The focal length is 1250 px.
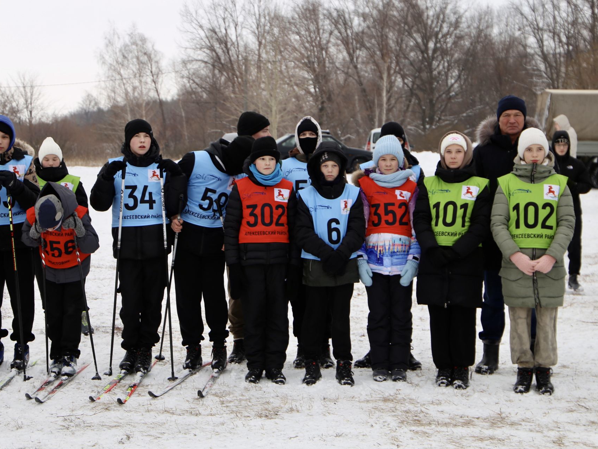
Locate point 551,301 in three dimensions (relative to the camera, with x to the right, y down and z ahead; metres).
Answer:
(1.64, 0.50, 8.15)

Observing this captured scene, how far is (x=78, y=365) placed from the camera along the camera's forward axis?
366 inches

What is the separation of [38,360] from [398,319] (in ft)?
9.23

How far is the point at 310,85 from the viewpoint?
7582 centimetres

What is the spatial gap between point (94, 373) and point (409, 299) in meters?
2.31

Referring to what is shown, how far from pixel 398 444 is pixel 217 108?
72.3 meters

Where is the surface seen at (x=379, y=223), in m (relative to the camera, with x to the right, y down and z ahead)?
(0.56, -0.01, 8.81)

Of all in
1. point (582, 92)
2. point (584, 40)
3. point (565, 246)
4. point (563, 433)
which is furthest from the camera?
point (584, 40)

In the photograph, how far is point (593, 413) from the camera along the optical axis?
24.3 feet

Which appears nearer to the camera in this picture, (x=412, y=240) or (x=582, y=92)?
(x=412, y=240)

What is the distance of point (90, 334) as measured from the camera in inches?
359

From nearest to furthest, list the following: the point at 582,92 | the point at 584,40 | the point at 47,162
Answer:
the point at 47,162 < the point at 582,92 < the point at 584,40

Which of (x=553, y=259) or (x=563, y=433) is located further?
(x=553, y=259)

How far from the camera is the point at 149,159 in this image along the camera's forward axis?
29.7 ft

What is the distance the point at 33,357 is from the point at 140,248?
1.53 metres

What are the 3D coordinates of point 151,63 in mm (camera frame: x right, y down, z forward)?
(-9335, -10191, 79455)

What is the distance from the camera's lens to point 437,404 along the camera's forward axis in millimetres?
7754

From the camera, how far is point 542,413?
7.41 m

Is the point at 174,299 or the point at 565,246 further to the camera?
the point at 174,299

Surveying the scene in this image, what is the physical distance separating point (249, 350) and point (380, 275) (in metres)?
1.05

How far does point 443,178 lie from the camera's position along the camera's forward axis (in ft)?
28.1

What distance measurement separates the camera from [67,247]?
8883mm

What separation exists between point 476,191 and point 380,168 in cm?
83
